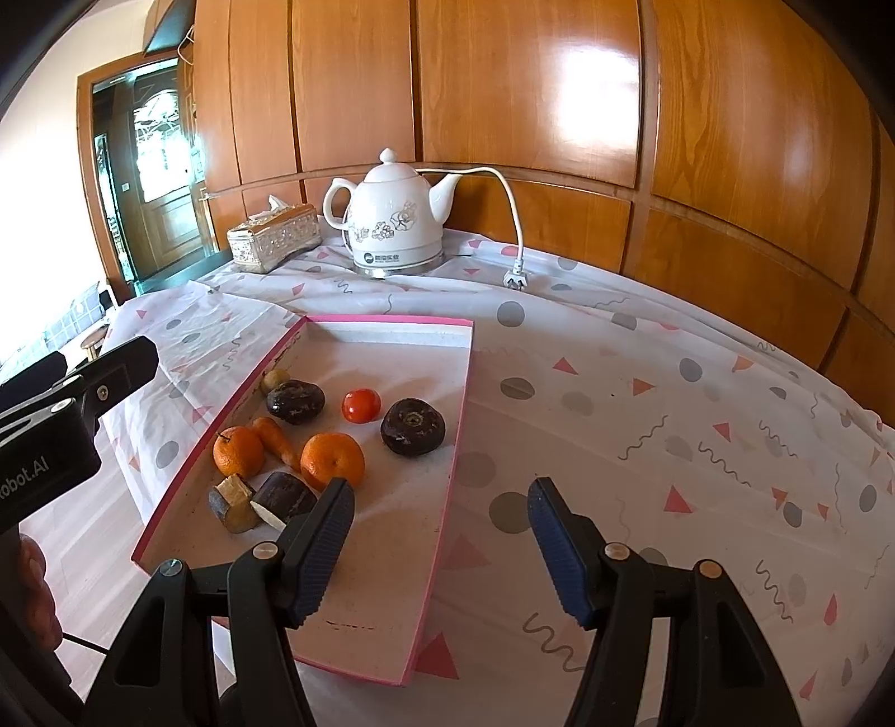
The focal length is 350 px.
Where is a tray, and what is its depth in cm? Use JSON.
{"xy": [364, 629], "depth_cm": 14.8}
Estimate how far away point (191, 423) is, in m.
0.27
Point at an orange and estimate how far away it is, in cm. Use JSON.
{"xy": [330, 455], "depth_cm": 19.9}
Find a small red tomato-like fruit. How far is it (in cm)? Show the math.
Location: (362, 405)
Endpoints: (341, 406), (380, 406)
Apparent size = 380 - 341 = 39 px
Actual size ≈ 3.0 cm
Distance from the camera = focal length · actual size / apparent size = 350 · 3.0 / 39 = 26.9 cm
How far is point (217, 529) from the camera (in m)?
0.19
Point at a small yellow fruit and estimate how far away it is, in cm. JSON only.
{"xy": [274, 377], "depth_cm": 27.7}
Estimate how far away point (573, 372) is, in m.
0.32
